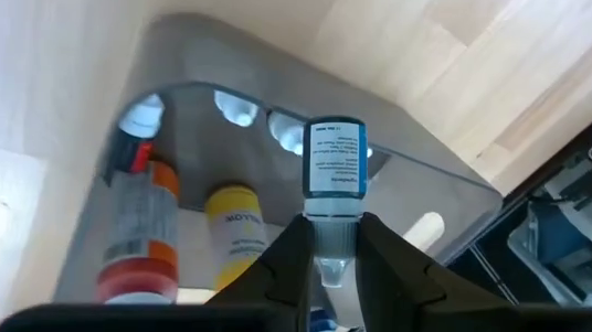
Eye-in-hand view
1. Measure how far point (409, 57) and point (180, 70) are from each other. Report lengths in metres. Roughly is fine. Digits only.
0.15
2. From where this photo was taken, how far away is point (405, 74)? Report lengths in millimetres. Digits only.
222
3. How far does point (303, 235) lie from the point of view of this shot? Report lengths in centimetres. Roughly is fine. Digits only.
9
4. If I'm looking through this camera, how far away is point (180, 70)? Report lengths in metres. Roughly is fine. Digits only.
0.11
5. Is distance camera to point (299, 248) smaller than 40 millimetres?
no
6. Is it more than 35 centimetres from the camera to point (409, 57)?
no
